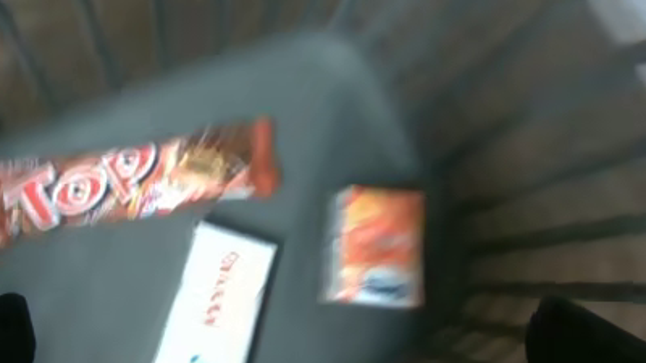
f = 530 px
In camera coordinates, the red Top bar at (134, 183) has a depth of 0.33 meters.
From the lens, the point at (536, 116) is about 0.28 meters away.
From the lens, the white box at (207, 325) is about 0.32 meters away.
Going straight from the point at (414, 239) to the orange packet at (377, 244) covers 0.03 meters.
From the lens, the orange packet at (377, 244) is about 0.34 meters away.
